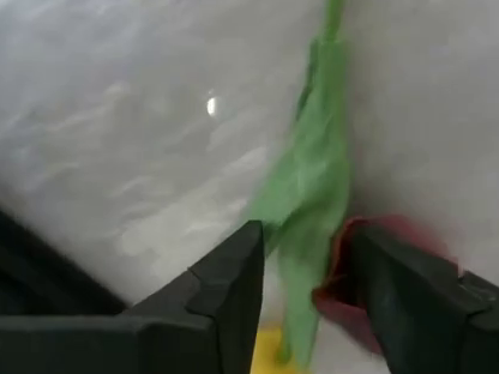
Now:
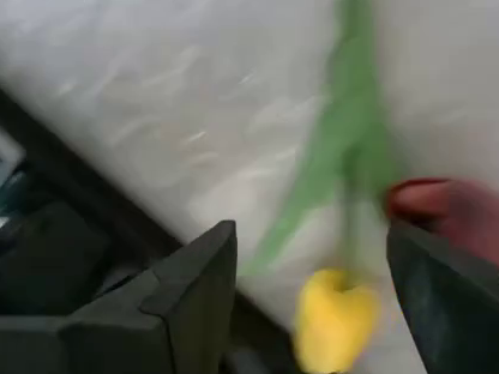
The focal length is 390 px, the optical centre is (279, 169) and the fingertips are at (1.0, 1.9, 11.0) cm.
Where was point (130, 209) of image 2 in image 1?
[52, 263]
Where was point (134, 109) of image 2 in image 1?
[53, 151]
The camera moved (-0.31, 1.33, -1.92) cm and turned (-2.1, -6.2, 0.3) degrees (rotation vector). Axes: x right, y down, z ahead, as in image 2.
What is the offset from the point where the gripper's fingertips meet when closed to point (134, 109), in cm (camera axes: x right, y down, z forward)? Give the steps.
In image 1: (53, 151)
Lens distortion: small
Corrected for the turn = (53, 151) rotated by (2.1, 6.2, -0.3) degrees = (106, 139)
Parallax in y = 139 - 109 = 30 px
Pixels from centre = 139 - 169 = -30 px
Depth = (focal length * move down - pixels from centre * move ahead) / parallax = (390 * 1.33 - (-30) * (-1.92)) / 30 = (518.7 - 57.6) / 30 = 461.1 / 30 = 15.4 cm
Right of the camera = (x - centre x) * depth / focal length = (134 - 279) * 15.4 / 390 = -5.7 cm
Down from the camera = (y - centre y) * depth / focal length = (109 - 169) * 15.4 / 390 = -2.4 cm
Offset = (right, down, depth) - fingertips = (-5.7, -2.4, 15.4) - (1.0, 1.9, 11.0) = (-6.7, -4.3, 4.4) cm
If I closed now, would that point be between the fingertips? no
